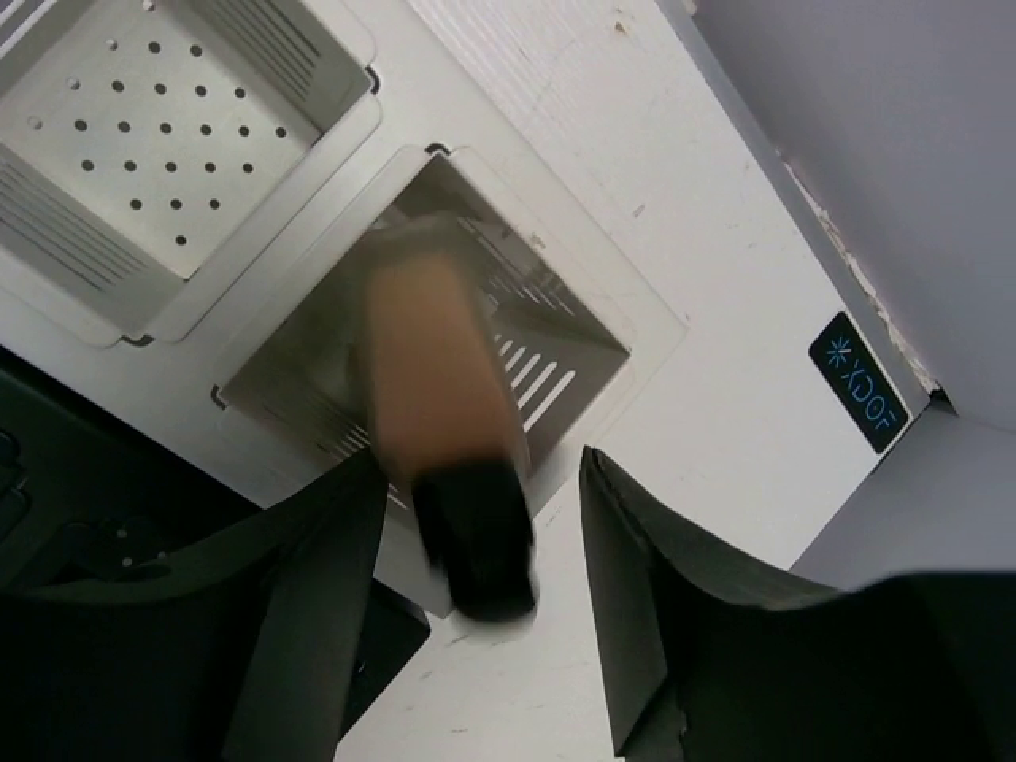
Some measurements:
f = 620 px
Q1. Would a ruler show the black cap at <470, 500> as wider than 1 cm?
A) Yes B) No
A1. A) Yes

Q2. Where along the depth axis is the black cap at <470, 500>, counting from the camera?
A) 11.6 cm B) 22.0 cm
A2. A) 11.6 cm

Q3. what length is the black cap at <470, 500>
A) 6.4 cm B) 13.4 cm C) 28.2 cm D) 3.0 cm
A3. D) 3.0 cm

